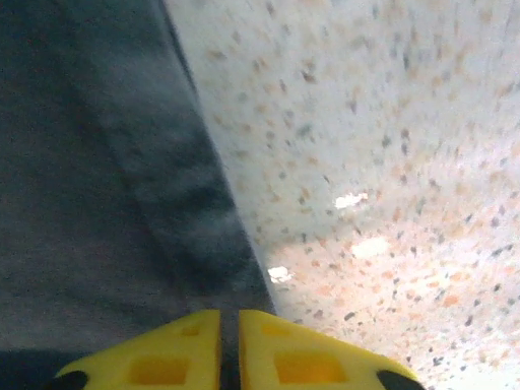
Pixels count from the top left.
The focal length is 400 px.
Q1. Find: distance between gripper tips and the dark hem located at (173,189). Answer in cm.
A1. 3.6 centimetres

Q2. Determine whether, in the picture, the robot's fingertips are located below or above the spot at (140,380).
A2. above

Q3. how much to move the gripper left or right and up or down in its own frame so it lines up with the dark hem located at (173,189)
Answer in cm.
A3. 1.4 centimetres left, then 2.6 centimetres up

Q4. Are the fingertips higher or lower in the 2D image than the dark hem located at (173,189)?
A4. lower

